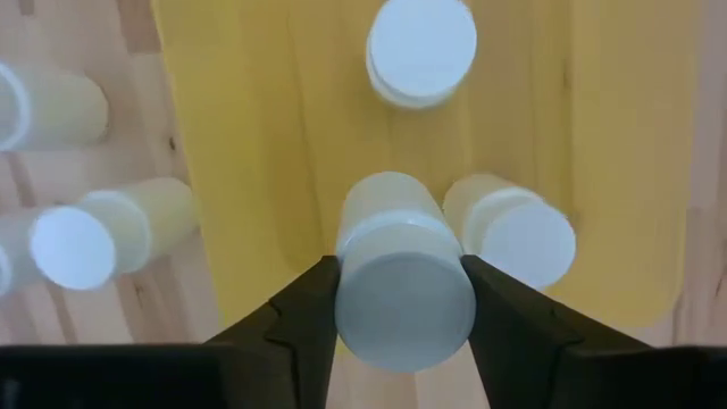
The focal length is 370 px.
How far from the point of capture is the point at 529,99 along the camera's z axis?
193 mm

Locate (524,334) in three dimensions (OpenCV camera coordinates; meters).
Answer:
(0.030, 0.024, 0.069)

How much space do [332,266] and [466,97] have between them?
0.136 m

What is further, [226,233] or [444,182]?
[444,182]

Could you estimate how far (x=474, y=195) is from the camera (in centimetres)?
16.4

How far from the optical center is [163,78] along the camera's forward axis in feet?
0.648

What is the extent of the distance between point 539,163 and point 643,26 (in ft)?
0.269

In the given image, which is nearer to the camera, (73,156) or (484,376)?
(484,376)

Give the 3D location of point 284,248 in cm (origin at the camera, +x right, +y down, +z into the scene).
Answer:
(-4.7, 2.4, 21.6)

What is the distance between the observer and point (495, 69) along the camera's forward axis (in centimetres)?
19.0

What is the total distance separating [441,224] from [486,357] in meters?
0.037

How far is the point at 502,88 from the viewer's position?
0.630 feet

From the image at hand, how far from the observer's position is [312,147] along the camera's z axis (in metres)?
0.203

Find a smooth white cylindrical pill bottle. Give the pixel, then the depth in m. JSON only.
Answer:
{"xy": [403, 278], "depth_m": 0.089}

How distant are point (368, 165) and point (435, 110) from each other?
0.150 ft

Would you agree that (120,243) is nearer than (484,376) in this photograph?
No

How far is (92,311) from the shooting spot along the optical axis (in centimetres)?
23.0

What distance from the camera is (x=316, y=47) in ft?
0.629
